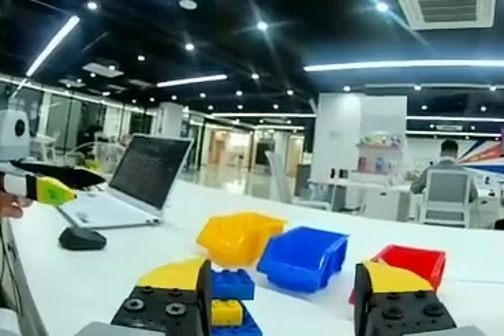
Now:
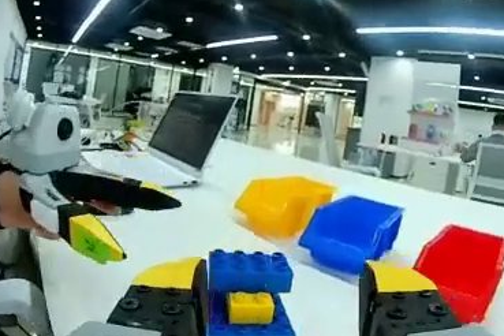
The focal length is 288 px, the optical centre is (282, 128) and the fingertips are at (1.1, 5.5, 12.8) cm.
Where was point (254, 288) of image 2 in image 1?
[225, 297]
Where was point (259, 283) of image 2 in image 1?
[228, 294]
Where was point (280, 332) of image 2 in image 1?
[249, 331]
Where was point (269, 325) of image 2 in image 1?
[240, 326]
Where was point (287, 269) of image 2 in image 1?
[250, 282]
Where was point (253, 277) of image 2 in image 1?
[223, 289]
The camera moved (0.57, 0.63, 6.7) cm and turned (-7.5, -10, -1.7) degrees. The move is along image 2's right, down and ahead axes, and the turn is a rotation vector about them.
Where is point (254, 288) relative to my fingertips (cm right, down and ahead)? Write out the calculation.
In image 1: (225, 297)
Lens distortion: too large to triangulate
Depth by eye ~ 19.3 cm
Right of the camera ~ -2.1 cm
Down from the camera ~ 12.2 cm
From the fingertips = (right, down, depth) - fingertips = (-2.1, 12.2, 19.3) - (1.1, 5.5, 12.8) = (-3.2, 6.7, 6.5) cm
Is that point where the fingertips would close? no
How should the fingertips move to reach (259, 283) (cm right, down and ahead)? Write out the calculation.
In image 1: (228, 294)
Lens distortion: too large to triangulate
Depth by eye ~ 19.4 cm
Right of the camera ~ -1.7 cm
Down from the camera ~ 11.7 cm
From the fingertips = (right, down, depth) - fingertips = (-1.7, 11.7, 19.4) - (1.1, 5.5, 12.8) = (-2.8, 6.2, 6.6) cm
Is that point where the fingertips would close? no
